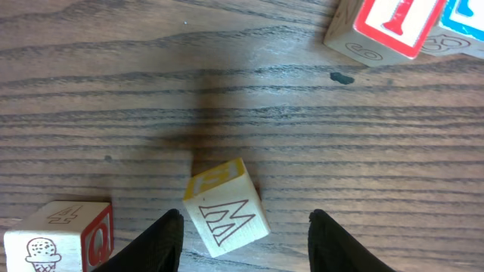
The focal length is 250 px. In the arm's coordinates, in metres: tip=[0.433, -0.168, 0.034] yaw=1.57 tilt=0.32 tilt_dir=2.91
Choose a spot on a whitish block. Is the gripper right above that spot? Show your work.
Whitish block: pixel (221, 200)
Going straight down, the gripper lands at: (238, 212)
Error right in the image ~ -0.007 m
Error up in the image ~ 0.006 m
Image right, in the arm's axes = (cos(yaw), sin(yaw)) = (cos(1.57), sin(1.57)) = (0.001, 1.000)
Image up, in the arm's axes = (-sin(yaw), cos(yaw)) = (-1.000, 0.001)
Move = error right * image right + error up * image up = -0.007 * (0.001, 1.000) + 0.006 * (-1.000, 0.001) = (-0.006, -0.007) m
Goal = tip + move = (0.433, -0.168) + (-0.006, -0.007) = (0.427, -0.175) m
Length of the move = sqrt((-0.006)**2 + (-0.007)**2) = 0.009 m
Lined up (within 0.02 m)? 0.009 < 0.02, so yes
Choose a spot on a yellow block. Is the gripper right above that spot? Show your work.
Yellow block: pixel (231, 170)
Going straight down, the gripper lands at: (238, 212)
Error right in the image ~ -0.003 m
Error up in the image ~ 0.015 m
Image right, in the arm's axes = (cos(yaw), sin(yaw)) = (cos(1.57), sin(1.57)) = (0.001, 1.000)
Image up, in the arm's axes = (-sin(yaw), cos(yaw)) = (-1.000, 0.001)
Move = error right * image right + error up * image up = -0.003 * (0.001, 1.000) + 0.015 * (-1.000, 0.001) = (-0.015, -0.003) m
Goal = tip + move = (0.433, -0.168) + (-0.015, -0.003) = (0.418, -0.171) m
Length of the move = sqrt((-0.015)**2 + (-0.003)**2) = 0.015 m
Lined up (within 0.02 m)? 0.015 < 0.02, so yes
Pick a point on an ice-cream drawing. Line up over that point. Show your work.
Ice-cream drawing: pixel (42, 257)
Going straight down, the gripper lands at: (238, 212)
Error right in the image ~ -0.082 m
Error up in the image ~ -0.019 m
Image right, in the arm's axes = (cos(yaw), sin(yaw)) = (cos(1.57), sin(1.57)) = (0.001, 1.000)
Image up, in the arm's axes = (-sin(yaw), cos(yaw)) = (-1.000, 0.001)
Move = error right * image right + error up * image up = -0.082 * (0.001, 1.000) + (-0.019) * (-1.000, 0.001) = (0.019, -0.082) m
Goal = tip + move = (0.433, -0.168) + (0.019, -0.082) = (0.452, -0.250) m
Length of the move = sqrt(0.019**2 + (-0.082)**2) = 0.084 m
Already lined up (within 0.02 m)? 0.084 >= 0.02, so no
